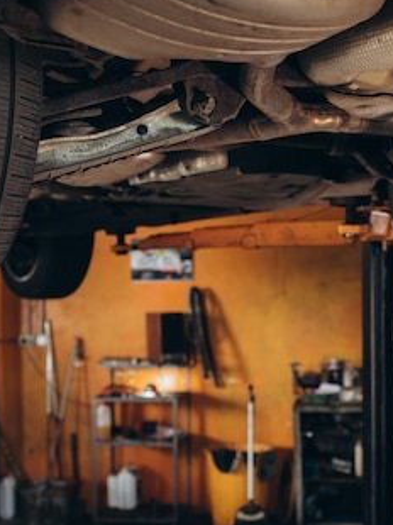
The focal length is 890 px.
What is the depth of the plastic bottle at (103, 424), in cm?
649.6
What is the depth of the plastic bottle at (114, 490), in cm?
639.5
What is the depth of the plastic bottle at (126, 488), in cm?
639.1
